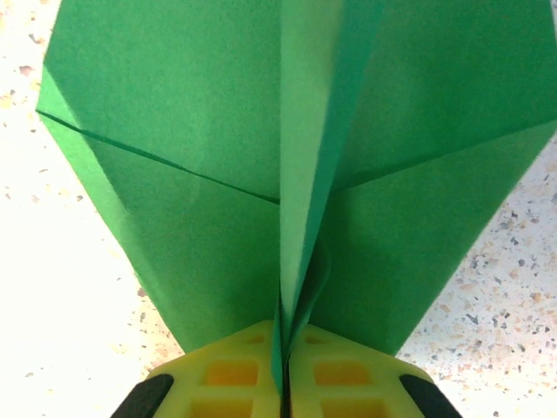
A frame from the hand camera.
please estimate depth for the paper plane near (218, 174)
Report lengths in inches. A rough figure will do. 3
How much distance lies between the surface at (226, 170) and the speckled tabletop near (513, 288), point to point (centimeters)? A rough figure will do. 10
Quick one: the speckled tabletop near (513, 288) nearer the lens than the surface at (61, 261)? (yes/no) No.
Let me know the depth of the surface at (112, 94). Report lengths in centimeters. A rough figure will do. 8
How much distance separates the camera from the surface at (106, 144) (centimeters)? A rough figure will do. 8
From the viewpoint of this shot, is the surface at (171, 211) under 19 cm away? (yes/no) Yes.
